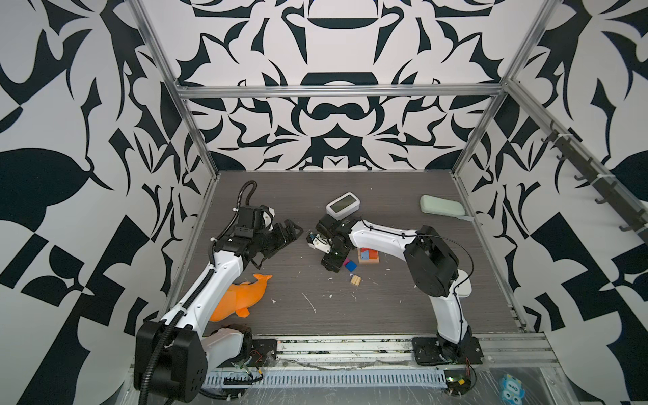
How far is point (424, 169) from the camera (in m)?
1.279
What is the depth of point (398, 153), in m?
1.212
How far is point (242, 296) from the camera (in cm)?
80.0
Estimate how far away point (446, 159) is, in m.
1.224
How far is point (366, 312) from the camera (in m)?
0.838
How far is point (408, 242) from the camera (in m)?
0.553
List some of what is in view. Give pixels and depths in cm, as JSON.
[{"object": "small natural wood cube", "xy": [355, 280], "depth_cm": 88.3}, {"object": "pale green case", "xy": [435, 204], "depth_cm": 108.3}]
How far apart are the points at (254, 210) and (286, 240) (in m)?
0.134
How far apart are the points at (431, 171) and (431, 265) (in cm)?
85.0
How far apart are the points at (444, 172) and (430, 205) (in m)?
0.283
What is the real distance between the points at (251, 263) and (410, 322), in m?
0.536
